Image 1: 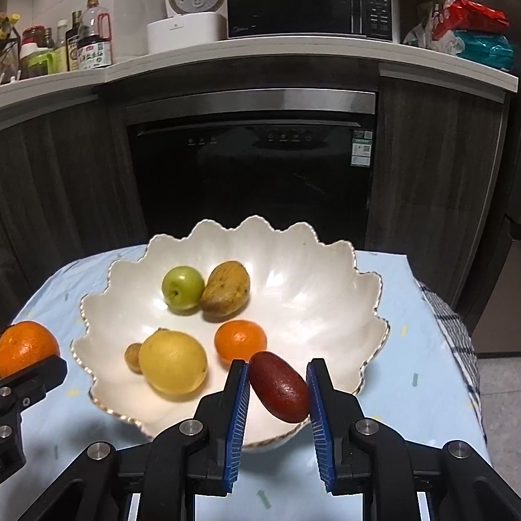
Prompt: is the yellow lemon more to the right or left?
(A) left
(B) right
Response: A

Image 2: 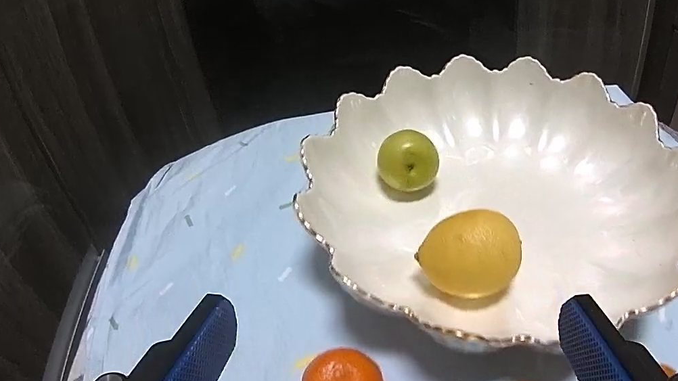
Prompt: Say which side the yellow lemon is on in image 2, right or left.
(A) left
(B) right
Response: B

